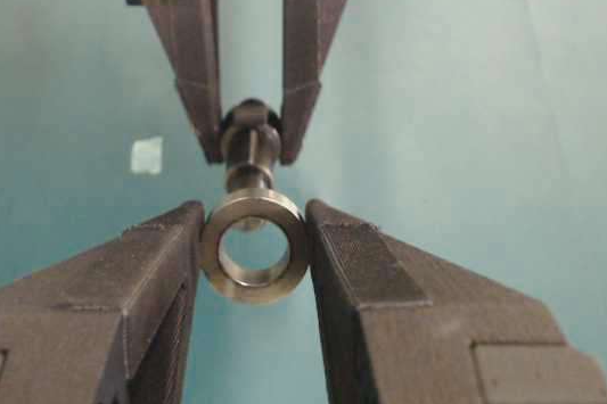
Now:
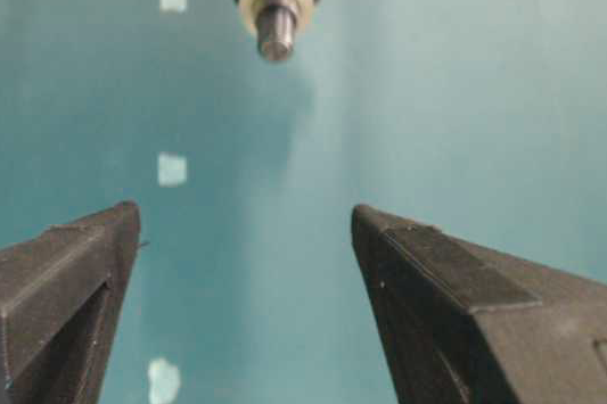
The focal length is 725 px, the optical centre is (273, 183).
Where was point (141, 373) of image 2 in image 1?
out of view
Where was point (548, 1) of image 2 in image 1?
[562, 155]
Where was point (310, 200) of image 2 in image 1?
[298, 398]
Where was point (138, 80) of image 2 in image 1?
hidden
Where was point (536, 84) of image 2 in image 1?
[555, 252]
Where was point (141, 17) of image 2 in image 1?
[104, 180]
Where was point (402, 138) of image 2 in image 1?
hidden
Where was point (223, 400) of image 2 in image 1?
out of view
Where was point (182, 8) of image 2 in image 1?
[151, 169]
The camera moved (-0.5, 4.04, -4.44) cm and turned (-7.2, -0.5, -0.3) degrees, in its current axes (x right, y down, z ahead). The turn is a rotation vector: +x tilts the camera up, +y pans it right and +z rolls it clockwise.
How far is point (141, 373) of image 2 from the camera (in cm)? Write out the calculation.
Match in image 1: out of view, so can't triangulate
Depth by eye: about 30.5 cm
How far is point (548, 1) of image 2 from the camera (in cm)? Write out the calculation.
Match in image 1: (562, 155)
Lens distortion: small
With the camera's turn undone = (562, 155) rotated by (7.2, 0.5, 0.3) degrees = (574, 64)
Disparity in y = 64 - 1 = 63 px
Pixels from centre = 64 - 183 = -119 px
Depth = (focal length * move down - pixels from centre * move ahead) / disparity = (725 * 4.04 - (-119) * (-4.44)) / 63 = (2929 - 528.36) / 63 = 2400.64 / 63 = 38.1 cm
